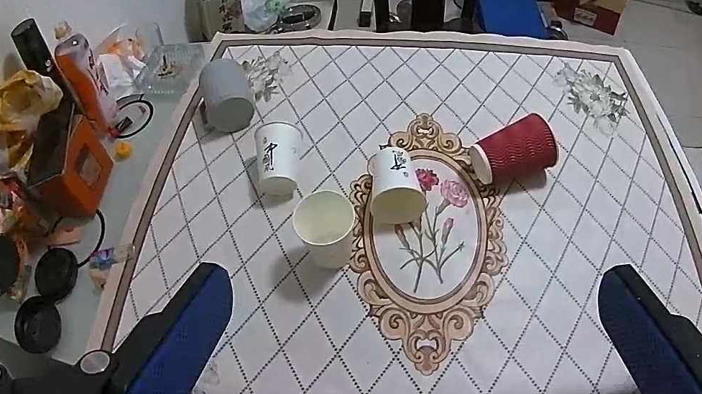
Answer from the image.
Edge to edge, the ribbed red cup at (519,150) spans 7.2 cm.
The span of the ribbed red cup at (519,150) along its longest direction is 12.4 cm.
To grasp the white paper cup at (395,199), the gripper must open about 6.1 cm.
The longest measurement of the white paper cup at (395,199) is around 10.3 cm.
